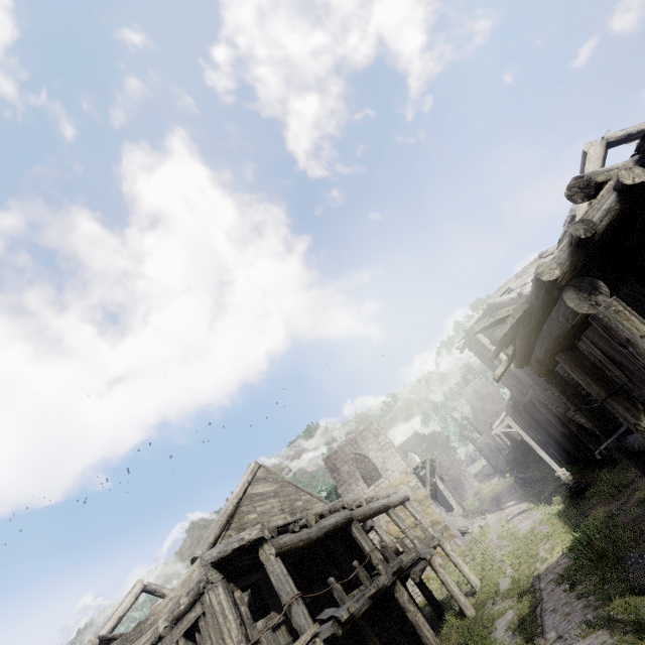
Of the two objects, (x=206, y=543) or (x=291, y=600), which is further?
(x=206, y=543)

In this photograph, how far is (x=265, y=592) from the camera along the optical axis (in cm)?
984

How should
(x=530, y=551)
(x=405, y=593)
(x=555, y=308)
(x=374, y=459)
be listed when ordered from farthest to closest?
(x=374, y=459)
(x=530, y=551)
(x=405, y=593)
(x=555, y=308)

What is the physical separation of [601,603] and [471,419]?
149 ft

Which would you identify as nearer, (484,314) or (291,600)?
(291,600)

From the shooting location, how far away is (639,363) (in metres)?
4.17

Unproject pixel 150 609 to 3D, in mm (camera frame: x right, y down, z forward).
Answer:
(-13995, 23352, 26266)

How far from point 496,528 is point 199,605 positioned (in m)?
21.0

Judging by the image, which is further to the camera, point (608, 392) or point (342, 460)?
point (342, 460)

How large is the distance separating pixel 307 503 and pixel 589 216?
49.3 feet

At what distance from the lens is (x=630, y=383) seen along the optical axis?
9.57 metres

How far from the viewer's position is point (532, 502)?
20219 millimetres

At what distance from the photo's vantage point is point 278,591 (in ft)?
25.9

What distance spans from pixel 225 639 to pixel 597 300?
1100cm

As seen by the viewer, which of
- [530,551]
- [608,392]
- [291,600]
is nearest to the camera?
[608,392]

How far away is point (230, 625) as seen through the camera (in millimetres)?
8227

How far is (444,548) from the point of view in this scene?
1569 centimetres

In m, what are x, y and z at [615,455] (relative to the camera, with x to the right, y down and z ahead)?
(16.68, 7.55, 18.38)

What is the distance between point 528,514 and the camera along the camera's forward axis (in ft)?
64.3

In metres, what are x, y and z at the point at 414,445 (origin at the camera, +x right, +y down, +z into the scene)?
(14.05, 18.81, 49.12)

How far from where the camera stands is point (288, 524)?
10.2 meters

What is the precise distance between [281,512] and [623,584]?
10699 millimetres

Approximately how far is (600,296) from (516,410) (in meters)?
27.3
